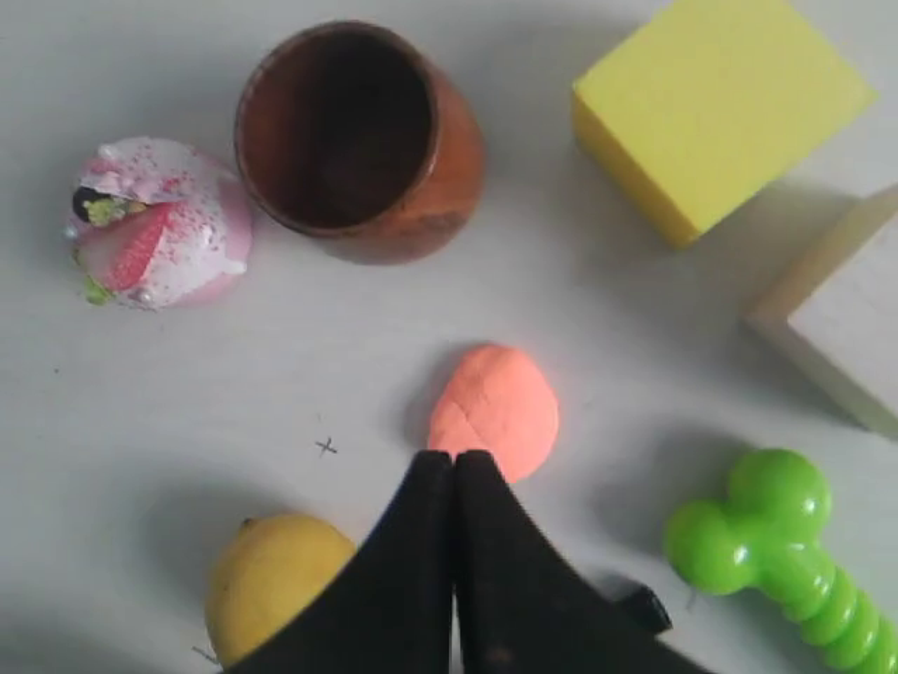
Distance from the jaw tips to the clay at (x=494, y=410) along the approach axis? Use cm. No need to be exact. Approximately 13 cm
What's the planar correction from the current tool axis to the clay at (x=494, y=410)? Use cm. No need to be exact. Right by 2 cm and down by 5 cm
